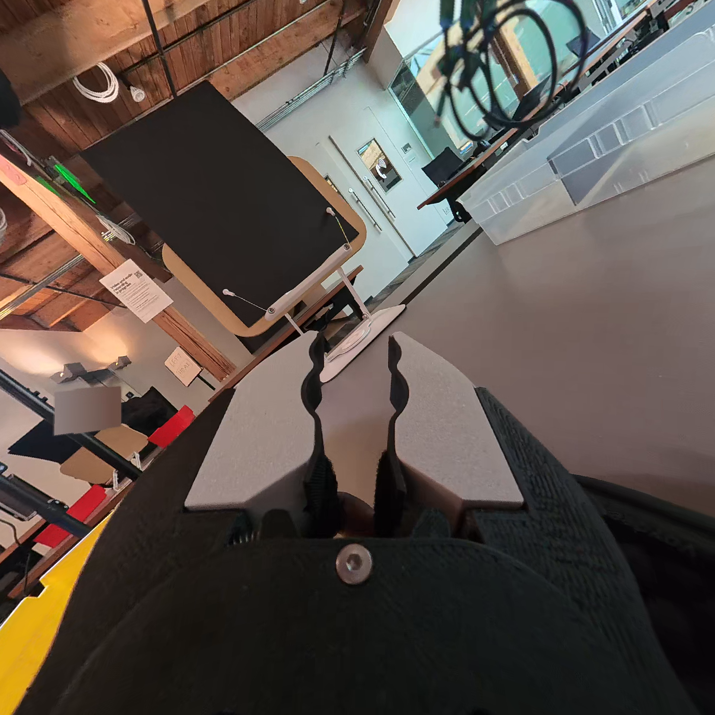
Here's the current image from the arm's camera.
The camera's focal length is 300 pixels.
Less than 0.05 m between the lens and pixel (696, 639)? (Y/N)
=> N
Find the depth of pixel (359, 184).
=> Roughly 4.949 m
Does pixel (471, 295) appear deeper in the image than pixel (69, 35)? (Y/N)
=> N
